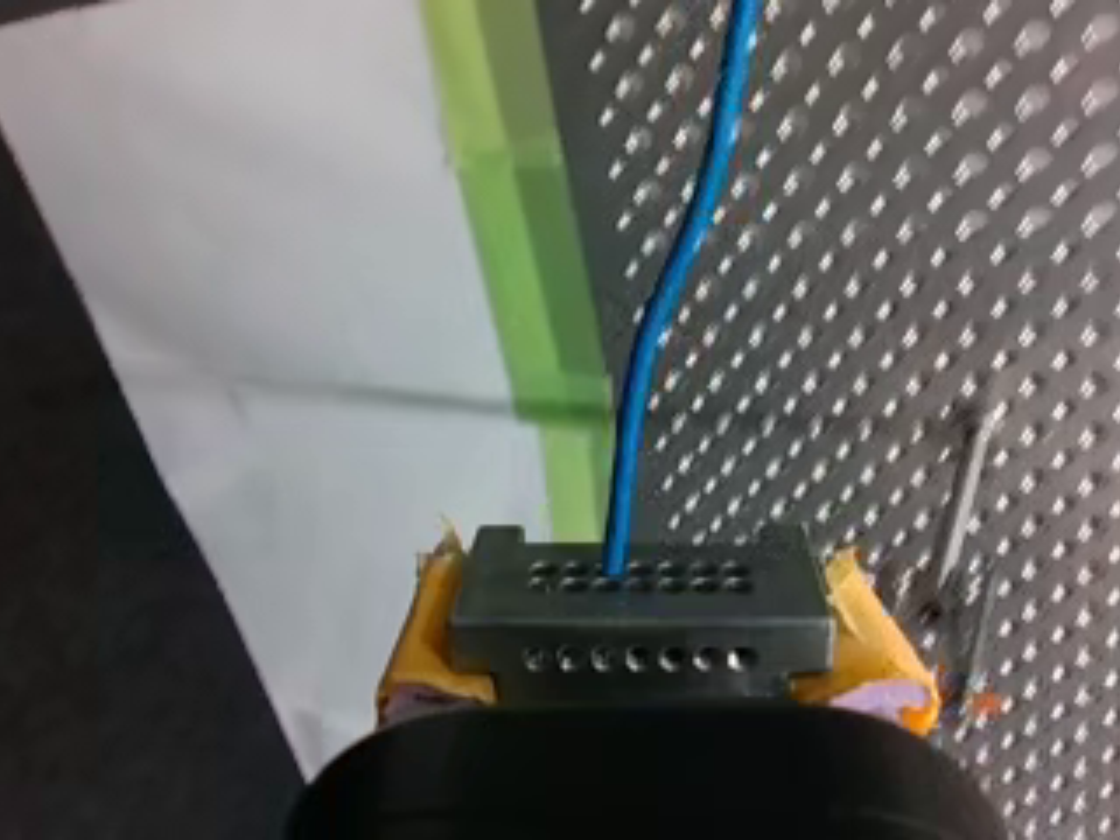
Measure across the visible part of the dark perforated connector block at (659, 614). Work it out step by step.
Actual size ≈ 4.0 cm
Endpoints: (452, 617), (827, 612)
Size in pixels = √((827 - 452)² + (617 - 612)²) = 375 px
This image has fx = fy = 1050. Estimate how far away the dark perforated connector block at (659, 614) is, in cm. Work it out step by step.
Distance from the camera = focal length × actual size / size in pixels = 1050 × 4.0 / 375 = 11.2 cm
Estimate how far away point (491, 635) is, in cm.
11.3
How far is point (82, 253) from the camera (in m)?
0.557
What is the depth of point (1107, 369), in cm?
37.2
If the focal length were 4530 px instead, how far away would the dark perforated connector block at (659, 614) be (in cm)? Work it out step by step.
Distance from the camera = focal length × actual size / size in pixels = 4530 × 4.0 / 375 = 48.3 cm
